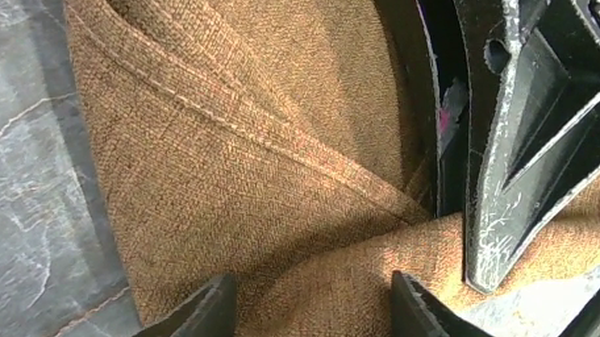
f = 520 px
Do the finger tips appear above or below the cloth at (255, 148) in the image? below
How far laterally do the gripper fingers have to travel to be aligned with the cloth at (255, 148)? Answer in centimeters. left by 1.5 cm
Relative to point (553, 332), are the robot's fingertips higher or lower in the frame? higher
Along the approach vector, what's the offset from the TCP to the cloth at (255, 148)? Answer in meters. 0.025 m
